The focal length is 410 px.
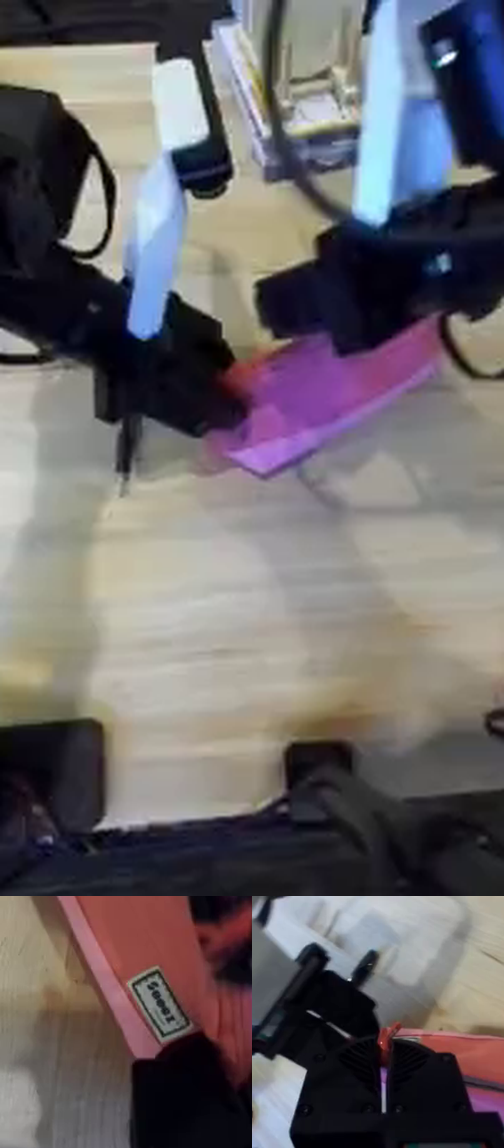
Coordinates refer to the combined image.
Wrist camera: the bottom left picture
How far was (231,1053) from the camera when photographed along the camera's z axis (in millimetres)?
171

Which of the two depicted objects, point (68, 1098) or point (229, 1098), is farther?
point (68, 1098)

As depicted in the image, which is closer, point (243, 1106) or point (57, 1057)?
point (243, 1106)

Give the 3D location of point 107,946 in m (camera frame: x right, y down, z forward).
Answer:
(-0.009, -0.037, 0.201)

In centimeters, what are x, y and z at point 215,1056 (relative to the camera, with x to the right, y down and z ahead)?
(3.6, 1.4, 17.0)

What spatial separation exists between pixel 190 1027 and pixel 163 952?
36mm

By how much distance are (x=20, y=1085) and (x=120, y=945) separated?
0.308 feet

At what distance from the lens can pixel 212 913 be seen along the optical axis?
168 millimetres

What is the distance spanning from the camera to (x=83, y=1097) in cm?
23.3

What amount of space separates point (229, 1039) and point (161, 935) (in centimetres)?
5.5

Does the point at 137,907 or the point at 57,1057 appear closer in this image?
the point at 137,907

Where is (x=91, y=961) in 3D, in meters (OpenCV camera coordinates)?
(-0.017, -0.030, 0.206)

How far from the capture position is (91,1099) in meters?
0.23

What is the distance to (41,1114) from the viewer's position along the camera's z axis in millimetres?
226

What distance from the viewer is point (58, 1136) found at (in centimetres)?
22.6

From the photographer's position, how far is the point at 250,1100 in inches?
6.11

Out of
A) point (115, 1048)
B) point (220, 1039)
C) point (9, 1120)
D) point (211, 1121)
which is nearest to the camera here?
point (211, 1121)

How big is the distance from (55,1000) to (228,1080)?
0.370 feet

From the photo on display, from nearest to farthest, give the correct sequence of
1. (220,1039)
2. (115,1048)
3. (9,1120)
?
(220,1039)
(9,1120)
(115,1048)

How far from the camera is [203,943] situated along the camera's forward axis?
17.2 centimetres

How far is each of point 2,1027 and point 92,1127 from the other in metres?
0.07

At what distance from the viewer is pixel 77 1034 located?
237 millimetres
